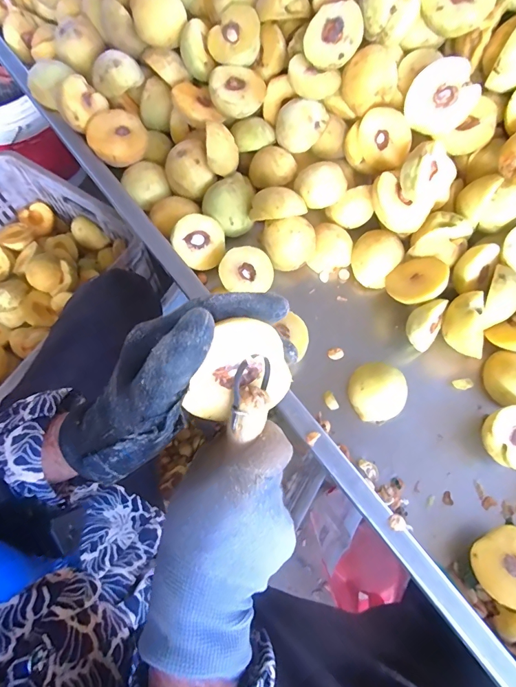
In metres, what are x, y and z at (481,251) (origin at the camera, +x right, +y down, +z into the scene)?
(0.245, -0.101, 0.419)

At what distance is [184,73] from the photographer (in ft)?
1.658

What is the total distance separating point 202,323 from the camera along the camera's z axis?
19.5 cm

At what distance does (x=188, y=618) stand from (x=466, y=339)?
364 mm

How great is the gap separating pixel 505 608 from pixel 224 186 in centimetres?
51.9

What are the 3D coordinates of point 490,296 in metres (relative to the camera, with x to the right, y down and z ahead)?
(0.252, -0.051, 0.412)

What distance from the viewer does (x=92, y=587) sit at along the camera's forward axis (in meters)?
0.276

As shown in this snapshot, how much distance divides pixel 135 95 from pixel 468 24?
1.304ft

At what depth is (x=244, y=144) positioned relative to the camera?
0.483 meters

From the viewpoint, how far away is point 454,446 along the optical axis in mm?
415

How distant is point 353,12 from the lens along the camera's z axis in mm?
412

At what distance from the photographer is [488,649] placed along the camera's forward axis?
30.7cm

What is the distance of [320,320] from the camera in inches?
17.96

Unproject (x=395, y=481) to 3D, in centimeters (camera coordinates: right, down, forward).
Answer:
(14.5, 14.5, 39.9)

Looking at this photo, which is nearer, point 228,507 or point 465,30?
point 228,507

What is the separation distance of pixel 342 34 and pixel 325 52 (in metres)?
0.023

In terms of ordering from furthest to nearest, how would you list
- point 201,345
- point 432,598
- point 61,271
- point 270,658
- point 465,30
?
point 61,271
point 465,30
point 432,598
point 270,658
point 201,345

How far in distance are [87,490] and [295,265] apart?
0.341 m

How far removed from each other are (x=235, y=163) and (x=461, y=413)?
1.311 feet

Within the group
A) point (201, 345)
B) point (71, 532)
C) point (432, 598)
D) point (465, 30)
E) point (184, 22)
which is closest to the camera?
point (201, 345)

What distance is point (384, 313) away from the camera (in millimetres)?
475

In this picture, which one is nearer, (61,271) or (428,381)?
(428,381)

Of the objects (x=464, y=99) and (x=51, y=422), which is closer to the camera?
(x=51, y=422)
